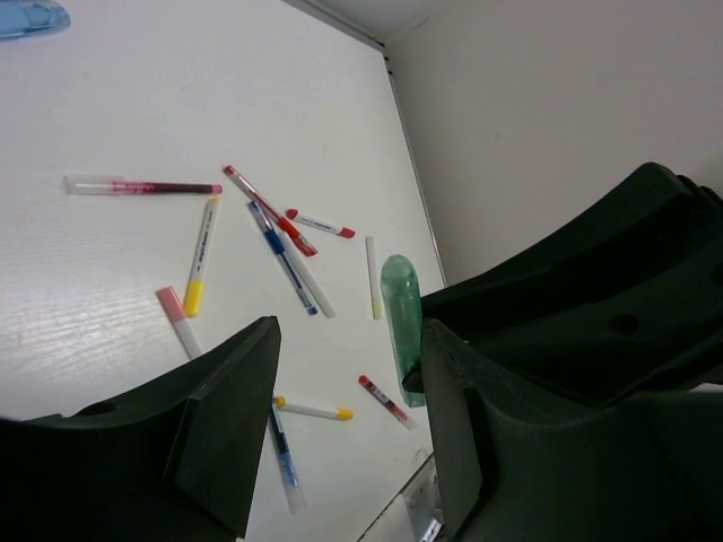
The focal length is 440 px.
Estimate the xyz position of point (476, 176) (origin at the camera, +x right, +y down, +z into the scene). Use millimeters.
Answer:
(221, -190, 887)

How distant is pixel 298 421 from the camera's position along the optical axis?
18.73 inches

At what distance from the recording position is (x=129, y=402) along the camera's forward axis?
7.7cm

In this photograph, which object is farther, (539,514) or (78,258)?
(78,258)

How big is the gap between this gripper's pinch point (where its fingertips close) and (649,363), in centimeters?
11.1

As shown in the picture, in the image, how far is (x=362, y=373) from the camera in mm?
585

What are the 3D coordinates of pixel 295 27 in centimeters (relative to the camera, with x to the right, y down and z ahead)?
(-10.1, -35.0, 63.1)

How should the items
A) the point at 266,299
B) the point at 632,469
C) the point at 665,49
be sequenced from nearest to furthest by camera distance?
the point at 632,469 → the point at 266,299 → the point at 665,49

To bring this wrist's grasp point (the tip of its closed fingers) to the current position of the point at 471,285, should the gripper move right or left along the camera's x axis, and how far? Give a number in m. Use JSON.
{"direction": "right", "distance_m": 0.051}

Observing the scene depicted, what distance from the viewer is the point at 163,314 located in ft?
1.233

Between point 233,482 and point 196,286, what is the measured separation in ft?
1.071

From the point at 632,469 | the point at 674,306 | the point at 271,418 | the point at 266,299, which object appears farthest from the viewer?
the point at 266,299

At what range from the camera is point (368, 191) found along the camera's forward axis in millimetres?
697

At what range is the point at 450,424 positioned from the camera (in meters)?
0.098

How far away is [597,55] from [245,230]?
0.662 meters

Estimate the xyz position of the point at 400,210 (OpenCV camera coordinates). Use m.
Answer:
(0.060, -0.106, 0.772)

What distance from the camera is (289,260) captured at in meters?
0.516

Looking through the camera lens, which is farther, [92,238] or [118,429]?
[92,238]

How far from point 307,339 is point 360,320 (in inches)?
4.40

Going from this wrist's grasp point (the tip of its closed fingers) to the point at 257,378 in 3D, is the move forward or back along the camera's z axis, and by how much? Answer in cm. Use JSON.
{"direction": "back", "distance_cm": 2.6}

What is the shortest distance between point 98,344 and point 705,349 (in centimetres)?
36.4

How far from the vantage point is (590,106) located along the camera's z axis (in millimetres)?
756

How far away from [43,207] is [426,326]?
1.041 ft

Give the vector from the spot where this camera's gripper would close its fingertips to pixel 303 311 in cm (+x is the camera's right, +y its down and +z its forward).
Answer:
(-6.6, 2.8, 36.8)

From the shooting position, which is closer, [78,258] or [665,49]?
[78,258]

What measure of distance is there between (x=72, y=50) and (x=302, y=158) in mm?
270

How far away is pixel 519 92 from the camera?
814 mm
